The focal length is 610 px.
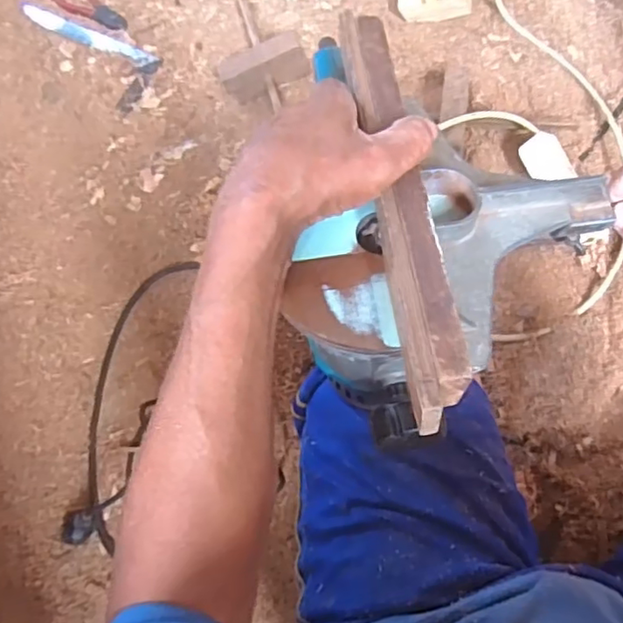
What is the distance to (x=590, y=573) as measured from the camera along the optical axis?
46.8 centimetres

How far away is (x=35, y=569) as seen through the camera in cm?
75.0

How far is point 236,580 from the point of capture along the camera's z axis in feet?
1.087

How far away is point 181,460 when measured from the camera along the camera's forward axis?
31.8cm

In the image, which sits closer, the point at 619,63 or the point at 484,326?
the point at 484,326

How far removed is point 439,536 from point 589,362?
37.5 centimetres

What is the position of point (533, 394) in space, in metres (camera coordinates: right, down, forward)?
(0.285, 0.106, 0.741)

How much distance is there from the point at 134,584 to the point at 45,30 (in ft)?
3.526

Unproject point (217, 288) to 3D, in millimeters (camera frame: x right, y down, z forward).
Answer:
(-47, -12, 326)

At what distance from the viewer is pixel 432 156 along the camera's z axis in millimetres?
398

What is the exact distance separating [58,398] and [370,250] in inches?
24.17

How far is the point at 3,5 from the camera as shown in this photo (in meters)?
1.146

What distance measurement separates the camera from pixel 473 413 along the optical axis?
21.19 inches

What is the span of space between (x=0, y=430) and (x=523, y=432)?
2.160ft

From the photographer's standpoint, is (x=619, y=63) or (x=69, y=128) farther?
(x=69, y=128)

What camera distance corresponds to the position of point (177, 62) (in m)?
1.038

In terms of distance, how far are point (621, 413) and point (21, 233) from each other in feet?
2.877

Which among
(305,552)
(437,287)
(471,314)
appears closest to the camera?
(437,287)

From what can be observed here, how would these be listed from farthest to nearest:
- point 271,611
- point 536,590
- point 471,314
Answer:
point 271,611
point 536,590
point 471,314

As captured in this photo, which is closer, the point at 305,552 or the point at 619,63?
the point at 305,552

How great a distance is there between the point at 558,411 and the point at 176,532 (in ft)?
1.790

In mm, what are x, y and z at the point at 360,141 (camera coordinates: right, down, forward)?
(29, -93, 331)

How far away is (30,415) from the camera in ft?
2.731
